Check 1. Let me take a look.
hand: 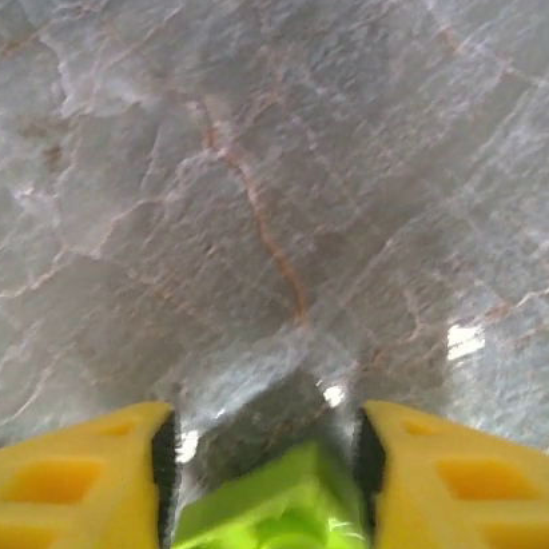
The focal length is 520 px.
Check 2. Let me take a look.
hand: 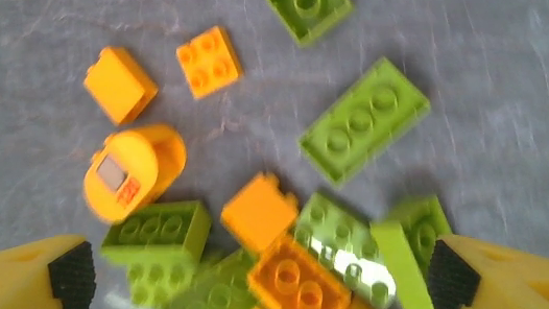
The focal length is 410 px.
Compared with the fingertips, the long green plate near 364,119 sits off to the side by 53 millimeters right.
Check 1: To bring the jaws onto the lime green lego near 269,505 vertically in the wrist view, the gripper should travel 7 millimeters down.
